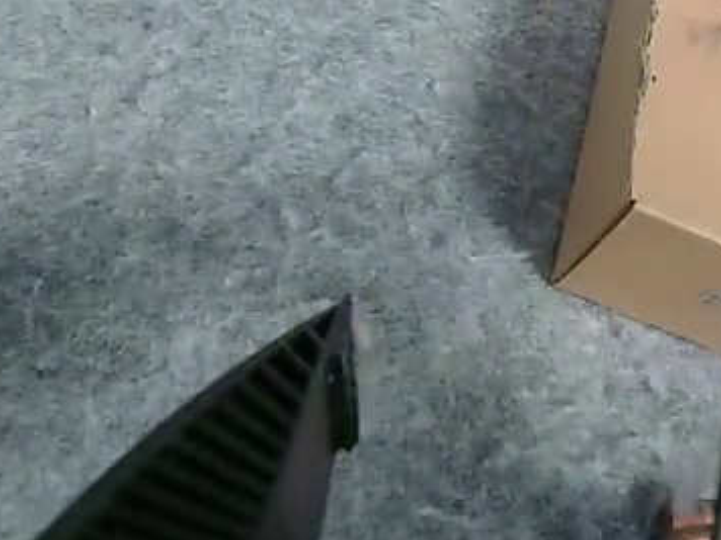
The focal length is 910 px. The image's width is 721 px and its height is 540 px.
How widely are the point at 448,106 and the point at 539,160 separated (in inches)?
1.29

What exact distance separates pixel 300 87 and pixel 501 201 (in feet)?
0.223

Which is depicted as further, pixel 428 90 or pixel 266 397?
pixel 428 90

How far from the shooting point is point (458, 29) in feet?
0.963

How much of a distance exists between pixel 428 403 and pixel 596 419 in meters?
0.046

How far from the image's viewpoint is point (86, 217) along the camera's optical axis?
0.766ft

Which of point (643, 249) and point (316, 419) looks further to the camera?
point (643, 249)

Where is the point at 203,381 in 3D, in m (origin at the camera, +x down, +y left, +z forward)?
(0.026, 0.037, 0.222)

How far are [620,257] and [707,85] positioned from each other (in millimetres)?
108

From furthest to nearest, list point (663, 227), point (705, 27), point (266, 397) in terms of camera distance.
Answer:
point (705, 27)
point (663, 227)
point (266, 397)

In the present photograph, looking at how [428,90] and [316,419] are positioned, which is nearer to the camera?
[316,419]

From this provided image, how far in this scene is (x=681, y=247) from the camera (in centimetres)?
22.3

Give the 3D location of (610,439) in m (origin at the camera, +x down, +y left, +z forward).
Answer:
(0.044, -0.065, 0.239)

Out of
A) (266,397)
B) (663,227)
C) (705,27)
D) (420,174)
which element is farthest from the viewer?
(705,27)

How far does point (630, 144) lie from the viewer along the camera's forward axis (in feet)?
0.744

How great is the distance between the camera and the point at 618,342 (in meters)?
0.253

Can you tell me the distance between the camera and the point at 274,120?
0.852 feet

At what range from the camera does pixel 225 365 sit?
0.224m

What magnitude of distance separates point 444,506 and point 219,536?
0.443 ft

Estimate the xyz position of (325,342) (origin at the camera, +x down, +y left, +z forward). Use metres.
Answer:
(0.010, 0.005, 0.126)

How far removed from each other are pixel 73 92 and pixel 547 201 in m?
0.138

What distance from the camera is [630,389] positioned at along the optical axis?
24.7 centimetres

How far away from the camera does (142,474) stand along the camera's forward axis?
100 millimetres
